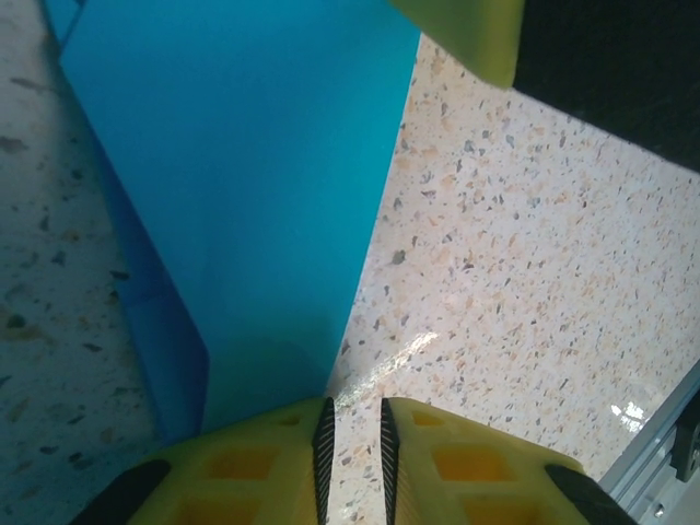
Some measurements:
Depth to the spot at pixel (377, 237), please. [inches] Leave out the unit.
3.5

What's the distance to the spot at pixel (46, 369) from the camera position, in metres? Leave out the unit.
0.061

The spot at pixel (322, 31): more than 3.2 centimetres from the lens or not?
yes

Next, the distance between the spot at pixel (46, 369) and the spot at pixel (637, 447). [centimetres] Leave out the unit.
30.0

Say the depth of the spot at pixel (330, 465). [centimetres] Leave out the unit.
9.5

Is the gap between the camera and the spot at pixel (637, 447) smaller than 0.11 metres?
no

